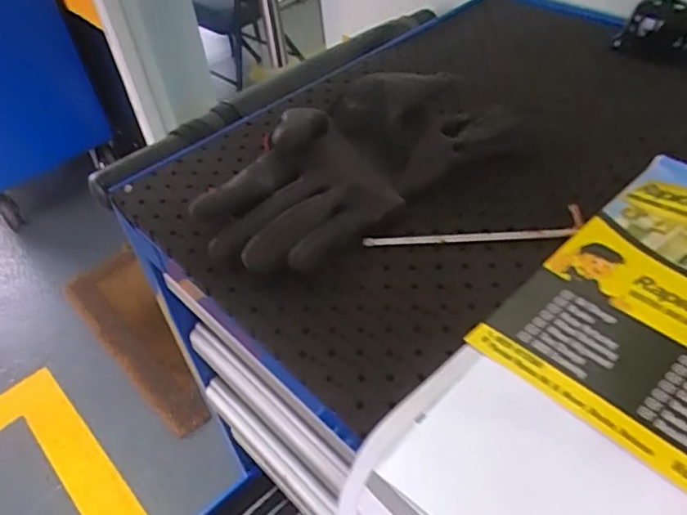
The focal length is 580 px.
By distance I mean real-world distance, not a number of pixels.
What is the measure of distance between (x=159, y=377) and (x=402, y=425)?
4.190ft

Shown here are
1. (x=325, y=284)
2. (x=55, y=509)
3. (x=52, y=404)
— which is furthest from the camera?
(x=52, y=404)

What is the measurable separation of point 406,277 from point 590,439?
13.1 cm

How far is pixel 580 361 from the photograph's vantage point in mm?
291

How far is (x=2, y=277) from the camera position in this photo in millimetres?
1857

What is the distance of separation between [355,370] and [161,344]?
1.243 m

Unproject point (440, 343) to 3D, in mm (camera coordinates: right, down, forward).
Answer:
(51, 45, 305)

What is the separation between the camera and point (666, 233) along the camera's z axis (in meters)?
0.348

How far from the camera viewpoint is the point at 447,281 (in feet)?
1.109

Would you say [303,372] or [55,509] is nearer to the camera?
[303,372]

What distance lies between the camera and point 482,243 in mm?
356

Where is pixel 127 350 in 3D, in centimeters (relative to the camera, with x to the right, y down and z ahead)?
(-55.8, 23.9, 150.7)

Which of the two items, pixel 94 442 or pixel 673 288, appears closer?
pixel 673 288

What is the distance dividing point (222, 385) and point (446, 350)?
0.296 meters

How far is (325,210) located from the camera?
13.91 inches

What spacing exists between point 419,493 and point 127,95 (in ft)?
5.653

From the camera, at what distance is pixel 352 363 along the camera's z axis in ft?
1.010

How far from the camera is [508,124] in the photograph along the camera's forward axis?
40.7 centimetres

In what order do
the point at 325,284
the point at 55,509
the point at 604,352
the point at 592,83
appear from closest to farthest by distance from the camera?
the point at 604,352, the point at 325,284, the point at 592,83, the point at 55,509

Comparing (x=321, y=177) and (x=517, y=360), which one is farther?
(x=321, y=177)

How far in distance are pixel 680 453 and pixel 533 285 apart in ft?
0.354

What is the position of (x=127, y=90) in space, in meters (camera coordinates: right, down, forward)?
(-0.623, -0.484, 1.689)

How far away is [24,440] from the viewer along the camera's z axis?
4.620ft
